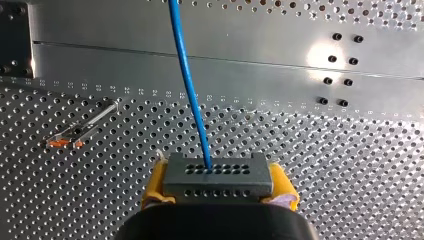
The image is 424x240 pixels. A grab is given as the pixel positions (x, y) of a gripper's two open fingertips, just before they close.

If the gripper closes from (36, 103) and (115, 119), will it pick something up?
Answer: No

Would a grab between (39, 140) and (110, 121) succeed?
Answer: Yes

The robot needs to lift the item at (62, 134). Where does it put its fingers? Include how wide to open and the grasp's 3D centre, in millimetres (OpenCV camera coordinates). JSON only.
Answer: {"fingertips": [[50, 125], [101, 141]], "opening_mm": 54, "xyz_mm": [-145, 5, 319]}

